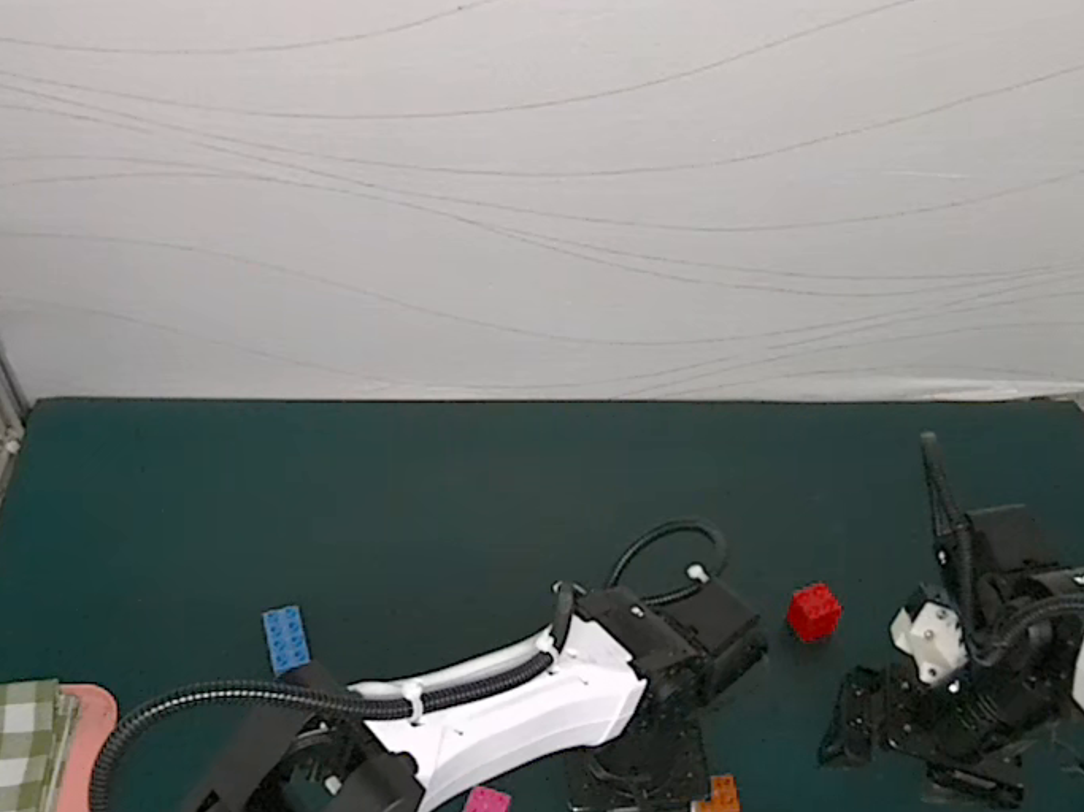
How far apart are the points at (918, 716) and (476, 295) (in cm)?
61.1
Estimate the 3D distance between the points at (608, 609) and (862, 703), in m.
0.218
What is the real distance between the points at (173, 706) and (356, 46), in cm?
67.0
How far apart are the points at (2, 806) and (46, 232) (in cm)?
53.5
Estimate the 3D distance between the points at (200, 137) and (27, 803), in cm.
58.8
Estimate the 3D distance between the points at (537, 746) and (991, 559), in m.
0.310
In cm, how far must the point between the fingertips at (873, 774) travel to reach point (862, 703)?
9.7
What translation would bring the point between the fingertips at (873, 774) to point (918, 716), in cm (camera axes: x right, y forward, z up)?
0.3, -8.6, 5.8
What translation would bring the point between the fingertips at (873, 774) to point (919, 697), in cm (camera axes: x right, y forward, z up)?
0.7, -7.8, 7.0
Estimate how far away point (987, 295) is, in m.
1.175
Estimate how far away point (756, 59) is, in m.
0.974
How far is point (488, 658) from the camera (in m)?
0.614
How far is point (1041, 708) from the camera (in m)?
0.692
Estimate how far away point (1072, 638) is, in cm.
60.9
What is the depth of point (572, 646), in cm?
64.4
